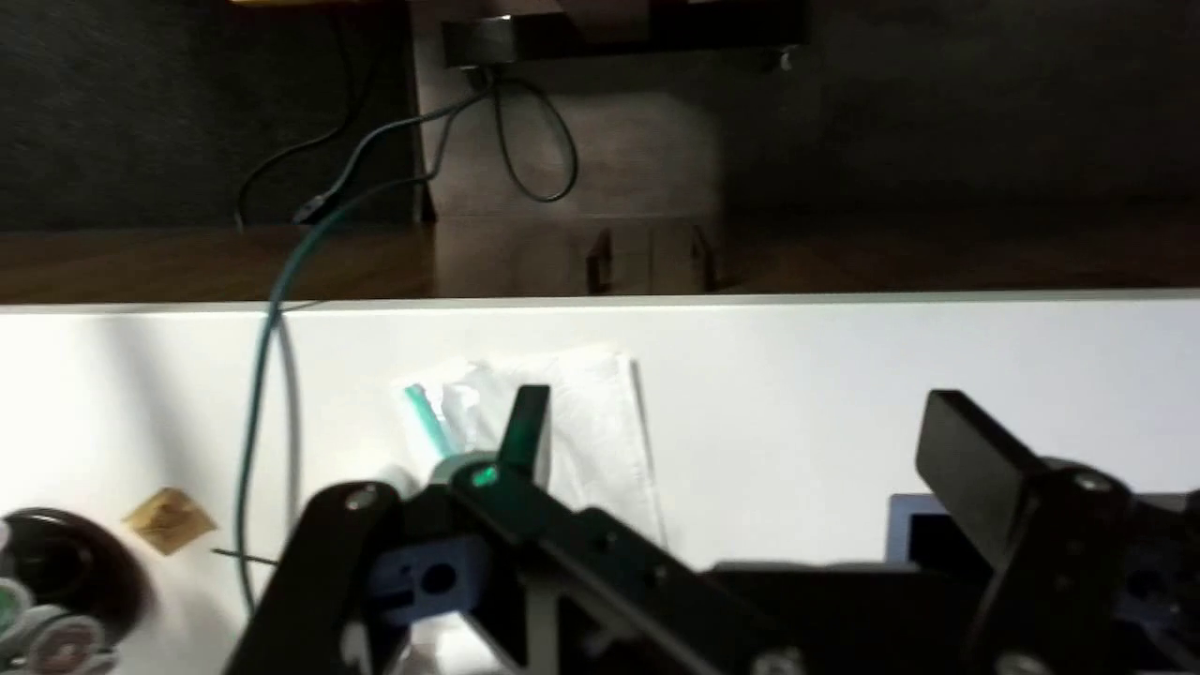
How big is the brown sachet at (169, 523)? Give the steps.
Actual size ≈ 5.4 cm
Opposite edges: (147, 498), (188, 545)
Size in pixels = √((188 − 147)² + (545 − 498)²) = 62 px
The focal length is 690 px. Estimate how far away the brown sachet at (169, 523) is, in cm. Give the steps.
Depth = focal length × actual size ÷ size in pixels = 690 × 5.4 ÷ 62 = 60.1 cm
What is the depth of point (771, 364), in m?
0.517
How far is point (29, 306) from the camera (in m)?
0.567
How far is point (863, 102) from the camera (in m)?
1.282
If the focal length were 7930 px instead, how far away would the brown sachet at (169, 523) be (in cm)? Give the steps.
Depth = focal length × actual size ÷ size in pixels = 7930 × 5.4 ÷ 62 = 690.7 cm
